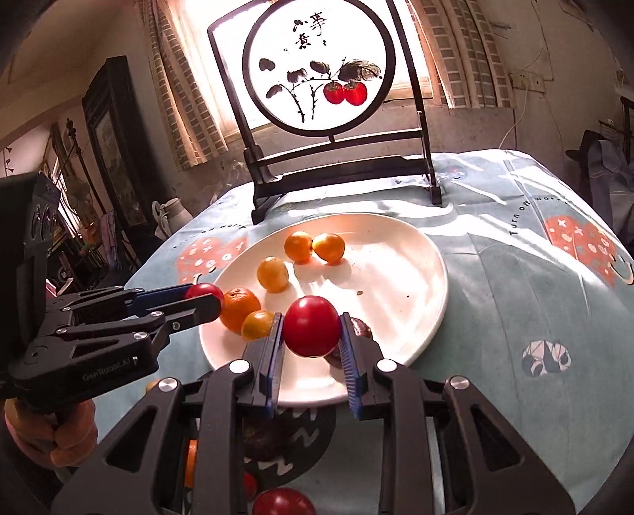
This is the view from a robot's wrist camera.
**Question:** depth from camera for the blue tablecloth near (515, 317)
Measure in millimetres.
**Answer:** That's 154 mm.

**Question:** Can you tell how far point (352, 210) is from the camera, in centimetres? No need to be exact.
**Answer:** I'd say 39 cm.

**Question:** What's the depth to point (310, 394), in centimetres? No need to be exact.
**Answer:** It's 15 cm away.

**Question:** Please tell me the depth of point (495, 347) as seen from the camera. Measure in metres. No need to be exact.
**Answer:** The depth is 0.15 m.

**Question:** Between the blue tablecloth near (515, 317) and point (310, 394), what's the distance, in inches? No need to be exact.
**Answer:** Straight line: 7 in.

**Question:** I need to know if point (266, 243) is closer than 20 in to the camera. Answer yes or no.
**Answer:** Yes

